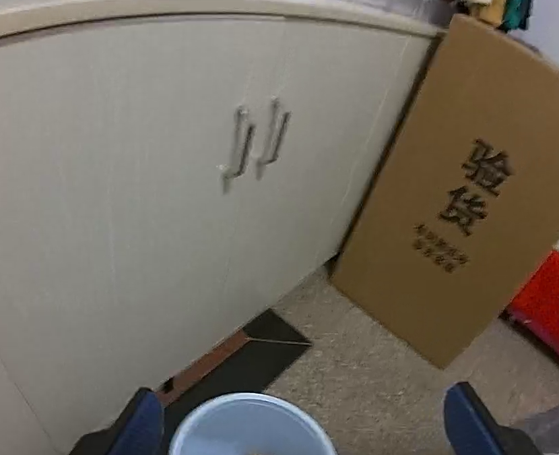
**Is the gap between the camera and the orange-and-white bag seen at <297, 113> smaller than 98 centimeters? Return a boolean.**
not in this picture

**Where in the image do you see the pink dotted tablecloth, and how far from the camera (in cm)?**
no pink dotted tablecloth in view

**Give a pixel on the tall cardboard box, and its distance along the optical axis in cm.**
<474, 188>, 85 centimeters

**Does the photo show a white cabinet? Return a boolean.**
true

